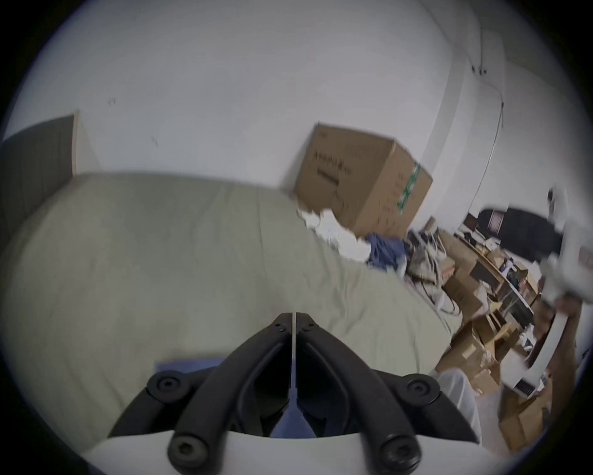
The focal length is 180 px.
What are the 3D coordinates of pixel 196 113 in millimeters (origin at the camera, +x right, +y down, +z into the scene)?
(-526, -651, 691)

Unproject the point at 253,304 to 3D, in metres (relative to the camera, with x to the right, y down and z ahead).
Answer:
(-0.091, 0.142, 0.354)

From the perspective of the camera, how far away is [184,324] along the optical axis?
25.1cm

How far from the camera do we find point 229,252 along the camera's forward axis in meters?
0.461

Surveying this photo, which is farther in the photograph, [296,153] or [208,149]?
[296,153]

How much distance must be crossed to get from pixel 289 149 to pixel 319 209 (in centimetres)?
45.1

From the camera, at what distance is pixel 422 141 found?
1.487 meters

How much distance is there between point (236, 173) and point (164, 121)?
53.6 centimetres

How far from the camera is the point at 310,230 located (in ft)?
2.525

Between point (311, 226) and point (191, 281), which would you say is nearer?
point (191, 281)

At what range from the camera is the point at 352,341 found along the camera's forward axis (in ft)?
1.146

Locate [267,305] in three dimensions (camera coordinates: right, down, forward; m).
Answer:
(-0.063, 0.147, 0.366)

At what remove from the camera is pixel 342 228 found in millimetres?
786

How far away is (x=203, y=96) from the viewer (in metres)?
0.646

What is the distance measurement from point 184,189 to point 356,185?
775 mm

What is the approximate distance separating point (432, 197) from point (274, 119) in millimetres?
2307

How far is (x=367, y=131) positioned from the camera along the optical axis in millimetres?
1179

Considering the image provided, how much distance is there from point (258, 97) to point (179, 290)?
39.49 inches

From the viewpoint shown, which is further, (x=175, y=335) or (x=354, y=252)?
(x=354, y=252)

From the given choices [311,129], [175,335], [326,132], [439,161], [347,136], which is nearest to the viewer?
[175,335]

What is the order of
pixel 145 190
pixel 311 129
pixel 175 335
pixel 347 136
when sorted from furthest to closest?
pixel 311 129, pixel 347 136, pixel 145 190, pixel 175 335

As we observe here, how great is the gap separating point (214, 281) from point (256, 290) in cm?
9.9

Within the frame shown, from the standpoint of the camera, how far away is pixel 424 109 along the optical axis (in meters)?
1.225
